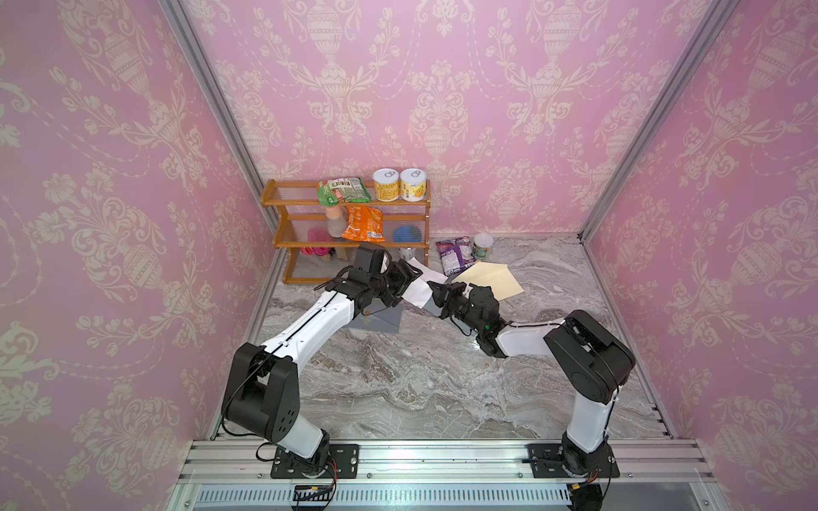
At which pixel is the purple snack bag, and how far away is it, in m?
(456, 254), 1.116 m
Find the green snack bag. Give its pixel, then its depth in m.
(333, 192), 0.885 m
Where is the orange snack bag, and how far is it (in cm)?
(364, 224), 100.4 cm
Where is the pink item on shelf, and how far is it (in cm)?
(315, 234), 104.9 cm
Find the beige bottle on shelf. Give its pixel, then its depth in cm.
(336, 222), 97.8 cm
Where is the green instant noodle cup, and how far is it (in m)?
(482, 242), 1.116 m
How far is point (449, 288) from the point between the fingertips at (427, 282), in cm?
10.5
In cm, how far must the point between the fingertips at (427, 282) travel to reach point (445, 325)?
17.6
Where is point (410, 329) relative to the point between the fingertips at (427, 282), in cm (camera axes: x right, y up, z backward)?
-5.1, -14.9, -8.5
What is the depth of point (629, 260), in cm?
102.3
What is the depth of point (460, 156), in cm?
99.7
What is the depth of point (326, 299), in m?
0.58
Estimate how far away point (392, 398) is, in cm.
85.3
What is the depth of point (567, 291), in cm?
106.6
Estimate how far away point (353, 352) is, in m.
0.93
